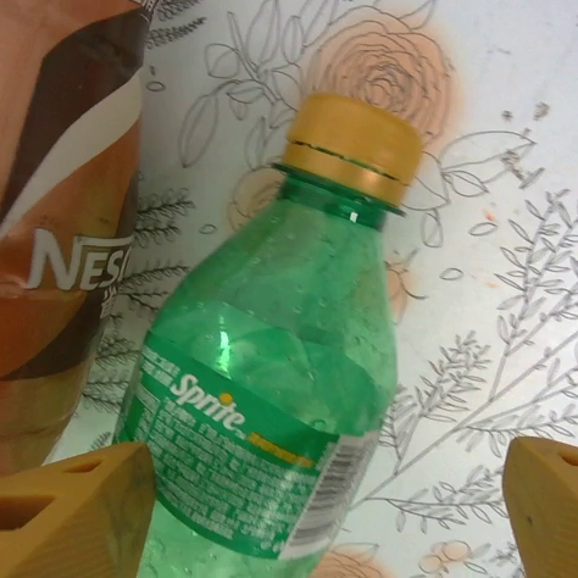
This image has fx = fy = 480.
Operator: Which direction word would mislead someone about where the green Sprite bottle seen at (276, 383) is relative to the brown Nescafe bottle seen at (32, 237), left or right?
Robot: Left.
Operator: To put a marker next to the green Sprite bottle seen at (276, 383) on the side nearest the brown Nescafe bottle seen at (32, 237), should it go on the right or left of the green Sprite bottle seen at (276, 383) in the photo?
Robot: Left.
